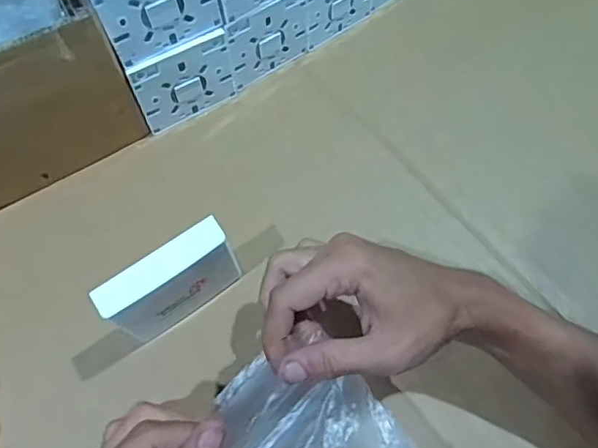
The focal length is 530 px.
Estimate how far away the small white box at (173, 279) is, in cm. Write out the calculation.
Edges: (101, 317), (226, 237)
Physical size ~ 10.4 cm
Size in pixels = sqrt((226 - 101)**2 + (317 - 237)**2) = 148 px
Depth = focal length * physical size / size in pixels = 530 * 10.4 / 148 = 37.2 cm
